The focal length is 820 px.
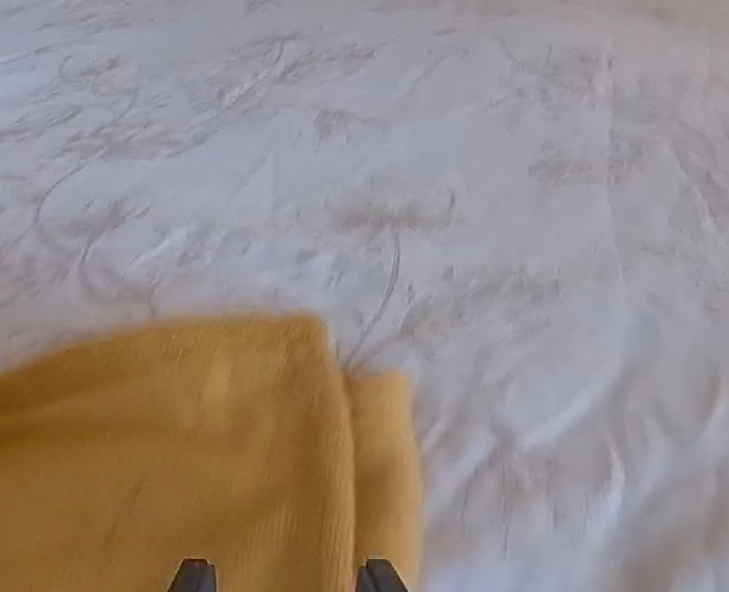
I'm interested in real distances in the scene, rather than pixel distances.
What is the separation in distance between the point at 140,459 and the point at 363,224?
0.145 metres

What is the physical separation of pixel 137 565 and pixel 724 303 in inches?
8.24

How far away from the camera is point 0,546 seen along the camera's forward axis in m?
0.201

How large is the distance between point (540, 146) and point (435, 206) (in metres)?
0.071

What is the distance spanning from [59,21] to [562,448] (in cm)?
61.4

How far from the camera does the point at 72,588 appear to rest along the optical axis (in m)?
0.188

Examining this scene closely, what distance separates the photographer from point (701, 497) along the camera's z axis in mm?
204

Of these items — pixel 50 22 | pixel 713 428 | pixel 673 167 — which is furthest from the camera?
pixel 50 22

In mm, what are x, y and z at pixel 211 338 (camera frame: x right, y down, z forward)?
(-50, 13, 264)

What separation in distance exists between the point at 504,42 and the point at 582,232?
214mm

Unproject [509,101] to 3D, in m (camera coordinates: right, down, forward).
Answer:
(0.075, -0.101, 0.411)

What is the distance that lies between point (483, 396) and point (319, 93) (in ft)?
0.815

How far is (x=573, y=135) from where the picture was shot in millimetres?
376

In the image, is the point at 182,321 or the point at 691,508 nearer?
the point at 691,508

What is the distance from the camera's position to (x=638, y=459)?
0.219 metres

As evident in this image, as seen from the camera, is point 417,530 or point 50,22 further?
point 50,22

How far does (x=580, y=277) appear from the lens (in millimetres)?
290

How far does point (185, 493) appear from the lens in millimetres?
212

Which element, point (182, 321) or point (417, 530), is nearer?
point (417, 530)

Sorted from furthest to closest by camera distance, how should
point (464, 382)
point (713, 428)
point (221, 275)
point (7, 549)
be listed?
point (221, 275) → point (464, 382) → point (713, 428) → point (7, 549)

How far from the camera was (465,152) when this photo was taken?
0.371 metres

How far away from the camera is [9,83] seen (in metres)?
0.539

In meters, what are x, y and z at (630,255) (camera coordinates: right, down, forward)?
(0.100, -0.017, 0.296)
